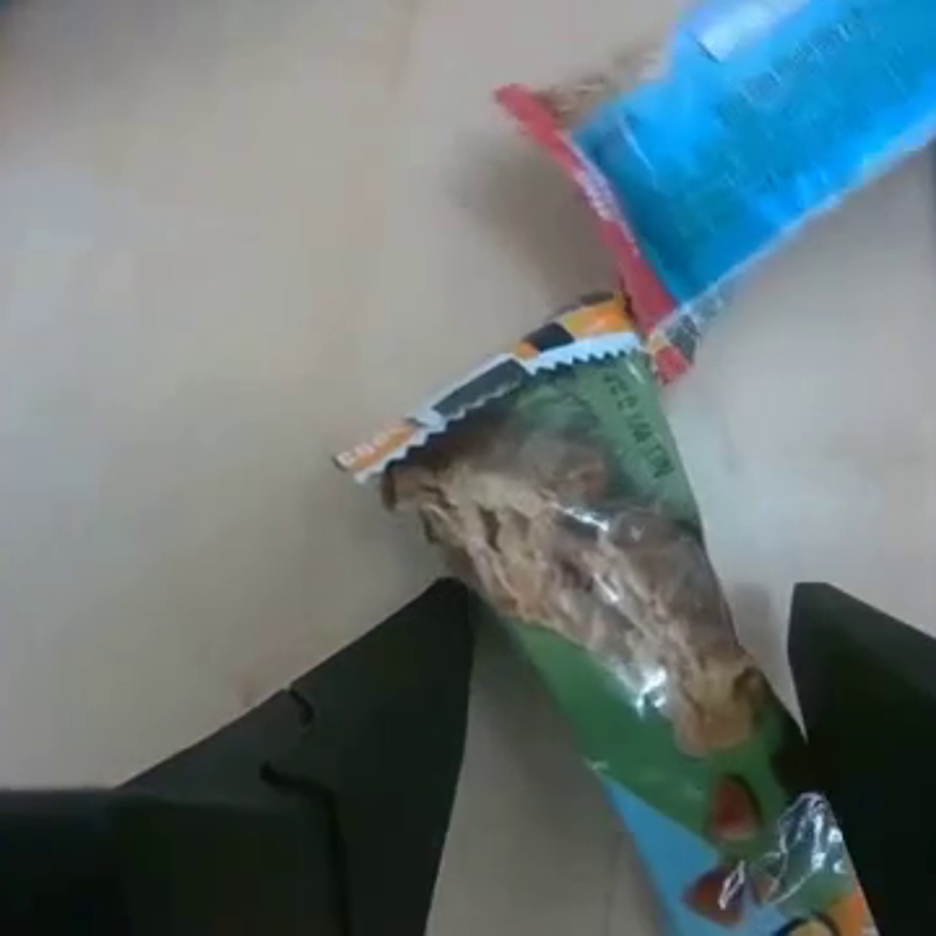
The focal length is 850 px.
To line the green bar near column 604, row 562 up vertically with the blue bar near column 838, row 105 in the picture, must the green bar near column 604, row 562 slide to the right? -> yes
With a horizontal ruler's zero at the left edge of the photo, which has the smaller reading, the blue bar near column 838, row 105 or the green bar near column 604, row 562? -> the green bar
